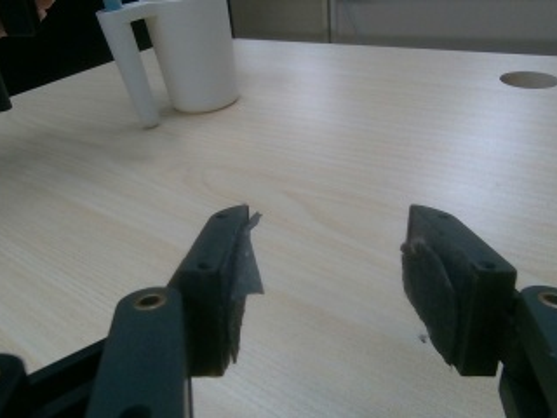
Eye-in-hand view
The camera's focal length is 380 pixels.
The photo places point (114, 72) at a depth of 51.9 cm.
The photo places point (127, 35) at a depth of 30.4 cm.
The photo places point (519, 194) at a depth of 21.0 cm.
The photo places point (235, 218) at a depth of 9.4 cm.
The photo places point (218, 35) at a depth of 33.2 cm.
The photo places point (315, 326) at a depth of 15.9 cm.
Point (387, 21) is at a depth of 149.6 cm.
